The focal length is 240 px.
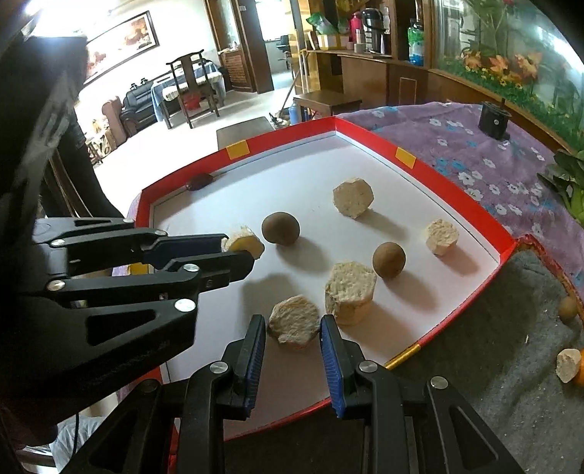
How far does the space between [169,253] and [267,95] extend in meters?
3.507

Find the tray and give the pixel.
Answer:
(474, 211)

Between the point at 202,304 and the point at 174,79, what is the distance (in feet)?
9.867

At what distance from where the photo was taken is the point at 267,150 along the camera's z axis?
0.895ft

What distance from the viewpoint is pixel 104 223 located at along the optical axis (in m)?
0.114

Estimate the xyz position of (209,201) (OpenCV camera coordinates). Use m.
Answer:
(-0.082, -0.037, 0.227)

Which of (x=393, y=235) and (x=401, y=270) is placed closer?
(x=401, y=270)

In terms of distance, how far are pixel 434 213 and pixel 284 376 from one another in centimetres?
17.3

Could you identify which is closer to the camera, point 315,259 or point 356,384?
point 356,384

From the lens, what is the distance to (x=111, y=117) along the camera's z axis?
8.902 feet

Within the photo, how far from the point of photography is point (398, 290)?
5.36 inches

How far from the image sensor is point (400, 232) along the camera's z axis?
6.59 inches

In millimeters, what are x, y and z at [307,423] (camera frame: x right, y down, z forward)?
(9, 96, 94)

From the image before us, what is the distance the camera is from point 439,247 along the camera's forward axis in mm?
143

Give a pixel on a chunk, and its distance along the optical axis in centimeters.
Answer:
(294, 322), 10.7 centimeters

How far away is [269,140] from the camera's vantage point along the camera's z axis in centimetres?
26.8

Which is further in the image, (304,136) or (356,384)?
(304,136)

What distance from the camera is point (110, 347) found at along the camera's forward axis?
0.153 ft

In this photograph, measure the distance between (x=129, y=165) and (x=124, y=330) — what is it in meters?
2.978
